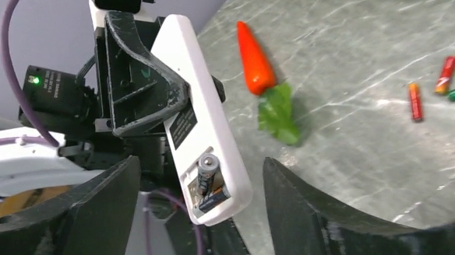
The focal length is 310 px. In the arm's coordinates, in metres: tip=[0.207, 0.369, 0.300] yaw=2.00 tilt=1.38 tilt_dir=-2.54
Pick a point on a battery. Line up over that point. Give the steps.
Battery: at (208, 162)
Spot straight below the gripper: (210, 167)
Gap right in the image ≈ -0.002 m
Gap up in the image ≈ 0.003 m
Image right, in the arm's axes = (cos(yaw), sin(yaw)) = (cos(2.00), sin(2.00)) = (-0.416, 0.909)
Image up, in the arm's axes = (-sin(yaw), cos(yaw)) = (-0.909, -0.416)
Move = gap right × image right + gap up × image up = -0.002 × (-0.416, 0.909) + 0.003 × (-0.909, -0.416) = (-0.002, -0.003) m
Goal = tip + move = (0.207, 0.369) + (-0.002, -0.003) = (0.205, 0.366) m
Length of the move = √((-0.002)² + (-0.003)²) = 0.004 m
Lined up already (within 0.02 m)? 0.004 < 0.02, so yes
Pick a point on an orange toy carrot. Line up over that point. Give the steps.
Orange toy carrot: at (258, 72)
Spot straight below the gripper: (210, 167)
Gap right in the image ≈ -0.111 m, ignoring height (the point only appears right of the landing spot because of the viewpoint)
Gap up in the image ≈ 0.228 m
Image right, in the arm's axes = (cos(yaw), sin(yaw)) = (cos(2.00), sin(2.00)) = (-0.416, 0.909)
Image up, in the arm's axes = (-sin(yaw), cos(yaw)) = (-0.909, -0.416)
Move = gap right × image right + gap up × image up = -0.111 × (-0.416, 0.909) + 0.228 × (-0.909, -0.416) = (-0.161, -0.196) m
Goal = tip + move = (0.207, 0.369) + (-0.161, -0.196) = (0.046, 0.173) m
Length of the move = √((-0.161)² + (-0.196)²) = 0.254 m
Lined up already (within 0.02 m)? 0.254 ≥ 0.02, so no
